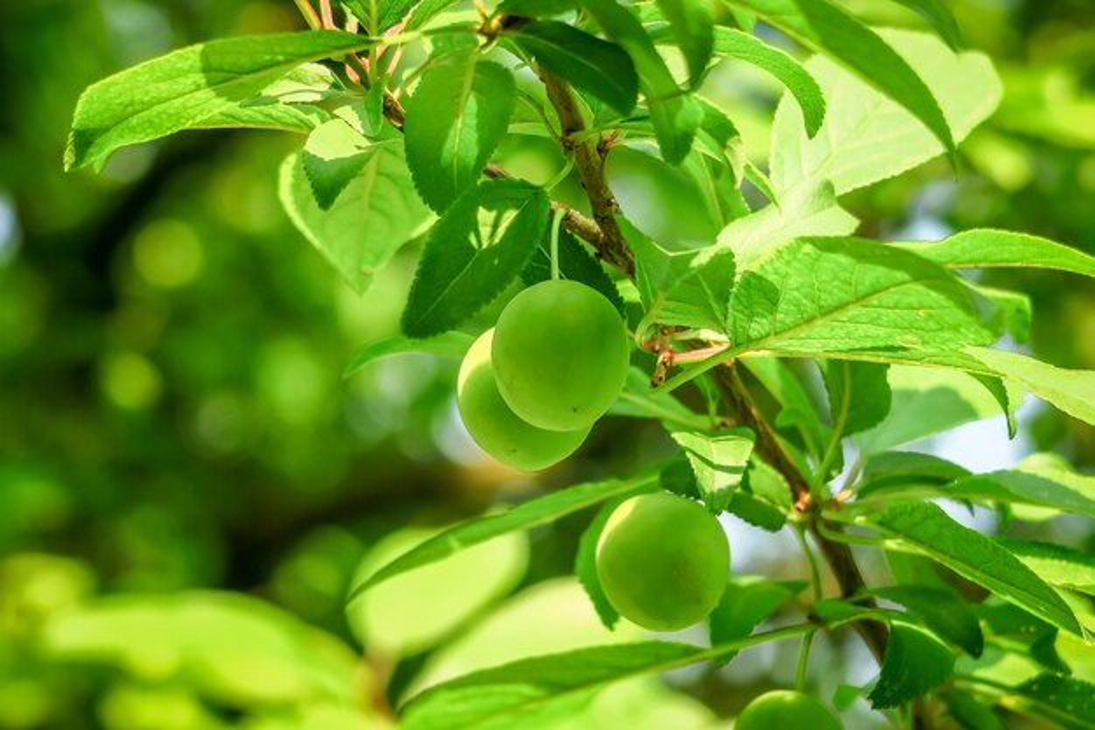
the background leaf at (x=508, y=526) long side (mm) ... 69
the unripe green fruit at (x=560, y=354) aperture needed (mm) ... 26
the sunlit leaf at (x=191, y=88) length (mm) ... 54
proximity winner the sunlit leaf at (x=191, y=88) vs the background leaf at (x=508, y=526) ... sunlit leaf
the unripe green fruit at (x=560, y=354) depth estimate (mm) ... 339
